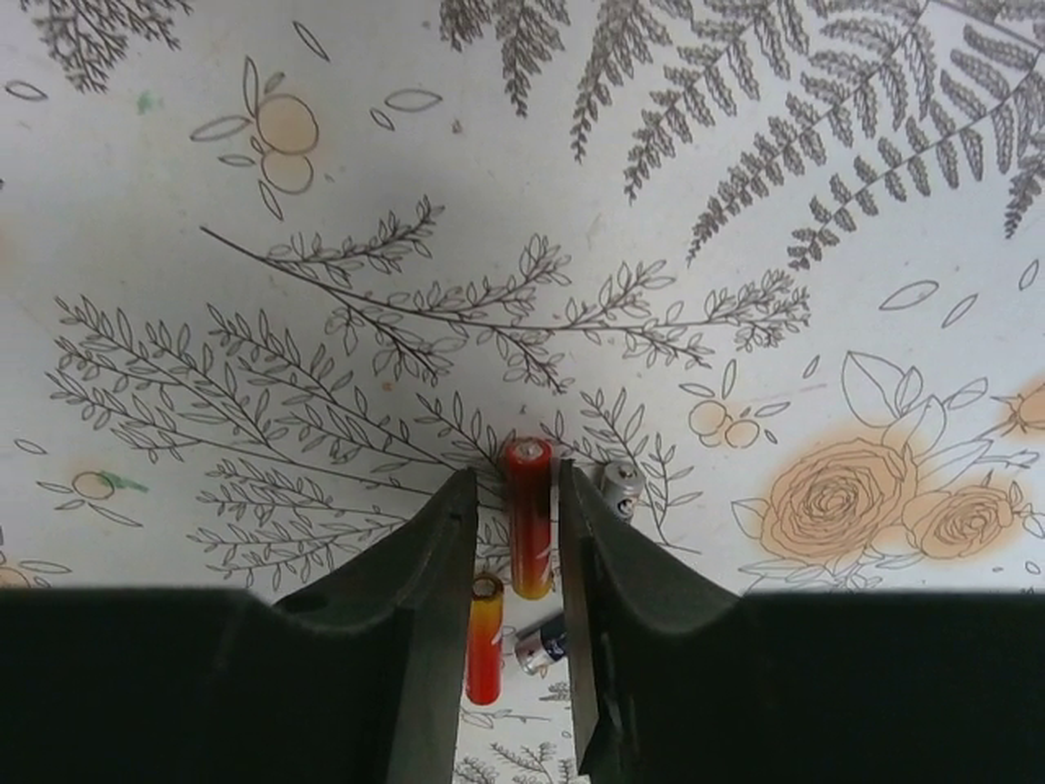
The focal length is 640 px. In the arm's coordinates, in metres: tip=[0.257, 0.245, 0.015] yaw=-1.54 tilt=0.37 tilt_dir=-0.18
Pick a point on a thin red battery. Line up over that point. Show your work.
Thin red battery: at (528, 456)
Going straight down, the gripper lands at: (517, 481)
Gap right in the picture: about 0.002 m
Gap up in the picture: about 0.006 m
Picture right, in the arm's axes = (cos(yaw), sin(yaw)) = (cos(-1.54), sin(-1.54)) = (0.031, -1.000)
Picture up, in the arm's axes = (-sin(yaw), cos(yaw)) = (1.000, 0.031)
Move = gap right * picture right + gap up * picture up = 0.002 * (0.031, -1.000) + 0.006 * (1.000, 0.031) = (0.006, -0.002) m
Goal = tip + move = (0.257, 0.245) + (0.006, -0.002) = (0.263, 0.243) m
Distance to move = sqrt(0.006^2 + (-0.002)^2) = 0.006 m
Lined up before moving (within 0.02 m)? 0.006 < 0.02, so yes
